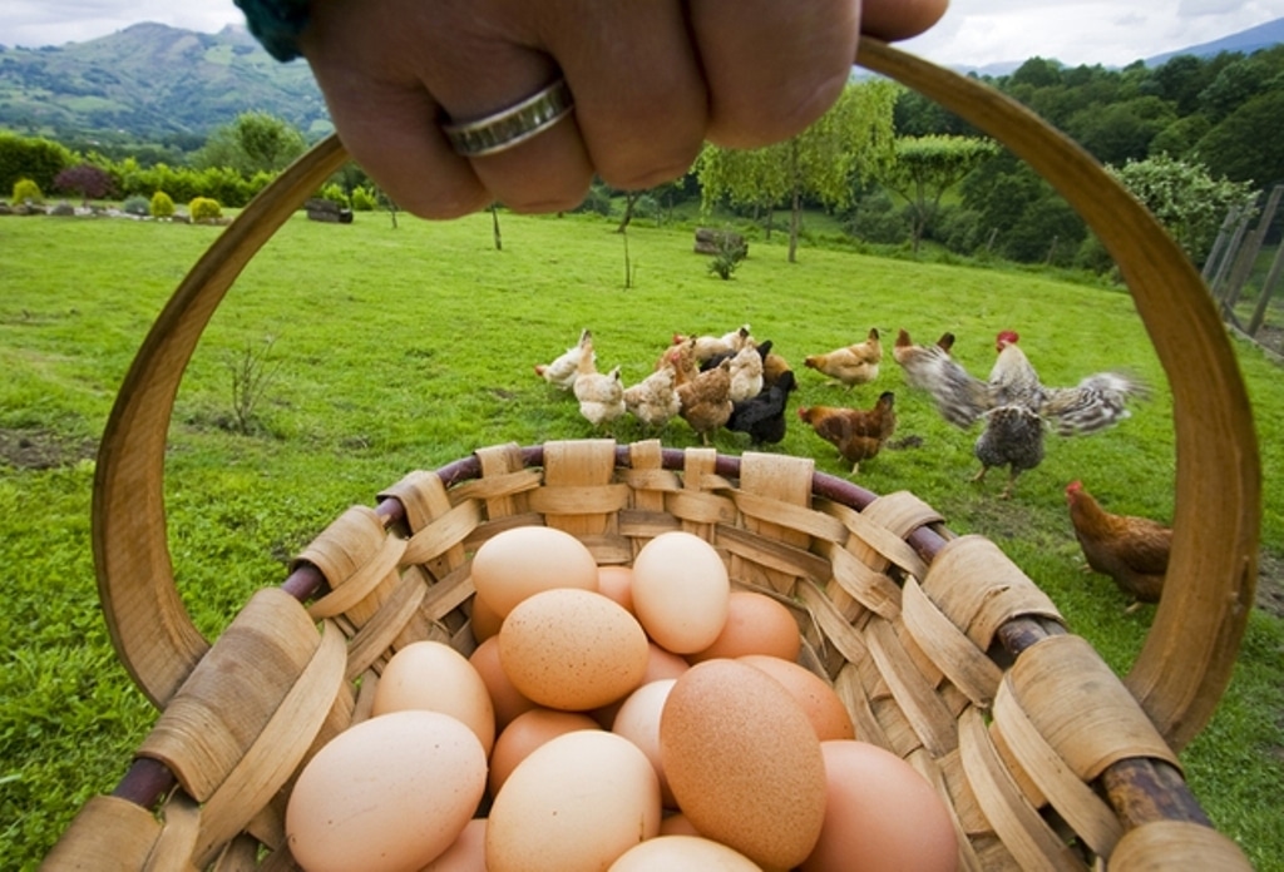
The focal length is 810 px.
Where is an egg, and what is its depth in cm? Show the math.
Position in the image: (573, 649)
Endpoints: (498, 638), (646, 659)
Size in the image = √((646 - 498)² + (659 - 638)²) = 149 px
Real size ≈ 5.2 cm
Distance from the camera = focal length × real size / size in the image = 810 × 5.2 / 149 = 28.3 cm
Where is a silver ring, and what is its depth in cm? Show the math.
Position in the image: (512, 122)
Endpoints: (452, 147), (571, 98)
Size in the image = √((571 - 452)² + (147 - 98)²) = 129 px
Real size ≈ 2.5 cm
Distance from the camera = focal length × real size / size in the image = 810 × 2.5 / 129 = 15.7 cm
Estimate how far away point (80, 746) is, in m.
0.333
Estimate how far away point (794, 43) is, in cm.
15.3
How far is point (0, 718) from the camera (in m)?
0.337
